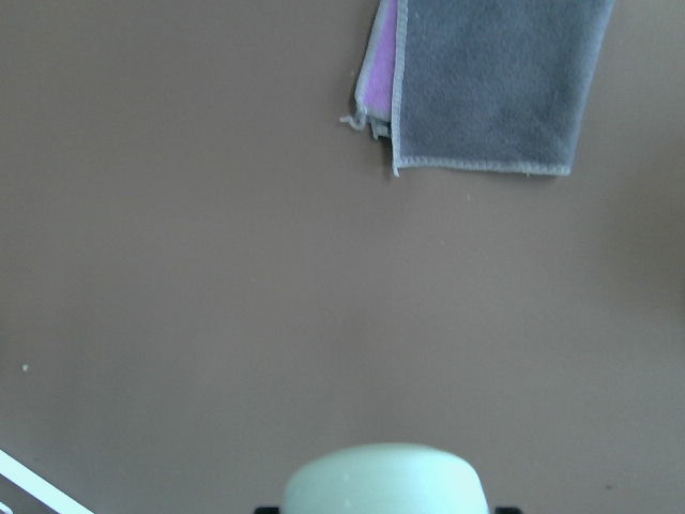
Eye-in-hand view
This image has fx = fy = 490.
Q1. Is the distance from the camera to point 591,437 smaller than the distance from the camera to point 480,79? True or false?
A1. false

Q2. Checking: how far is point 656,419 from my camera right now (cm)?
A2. It's 32.3 cm away.

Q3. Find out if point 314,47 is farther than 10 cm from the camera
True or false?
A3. true

